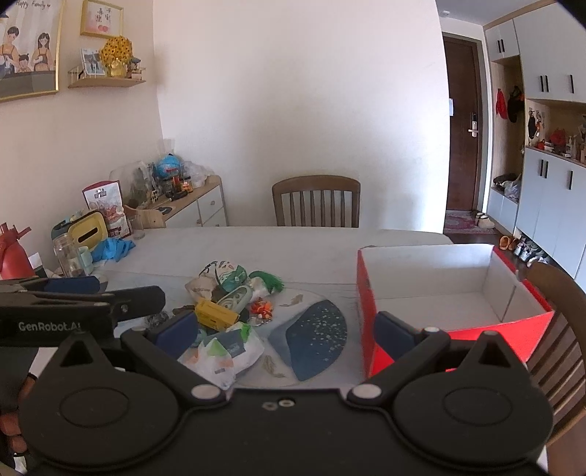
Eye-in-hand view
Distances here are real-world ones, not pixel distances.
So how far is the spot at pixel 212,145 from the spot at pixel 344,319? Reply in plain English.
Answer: The vector from the spot at pixel 212,145 to the spot at pixel 344,319 has a length of 130.5cm.
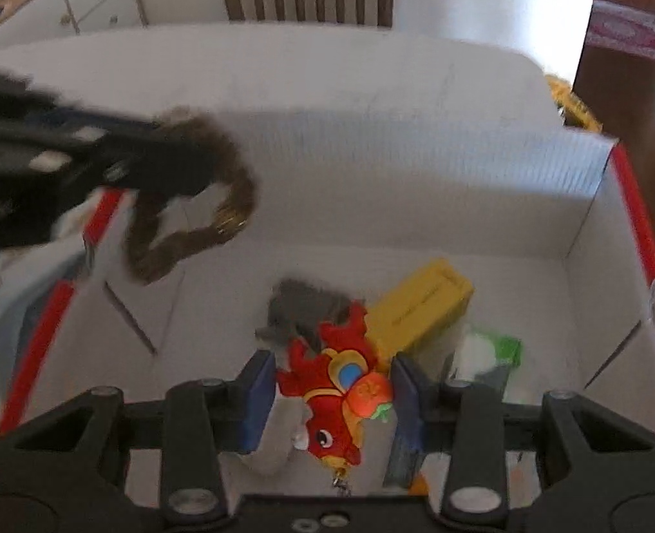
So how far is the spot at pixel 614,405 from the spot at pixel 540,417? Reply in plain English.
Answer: The vector from the spot at pixel 614,405 to the spot at pixel 540,417 has a length of 16.3cm.
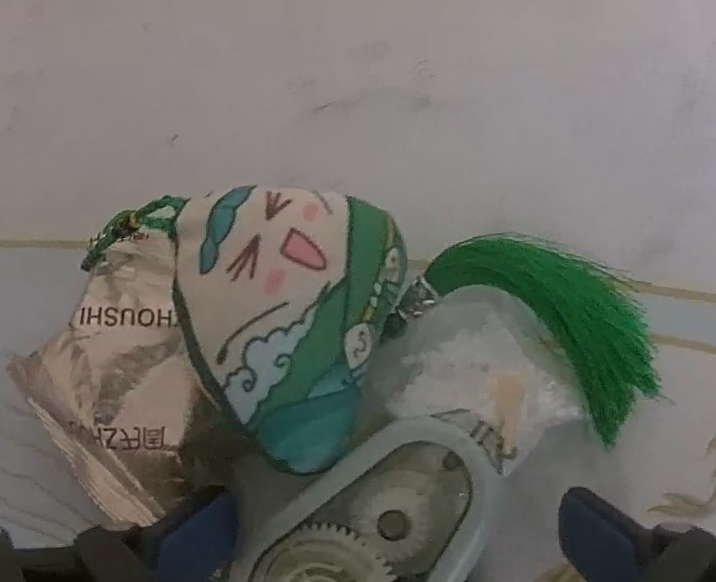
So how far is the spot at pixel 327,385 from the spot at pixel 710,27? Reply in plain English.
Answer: The vector from the spot at pixel 327,385 to the spot at pixel 710,27 has a length of 31.1cm.
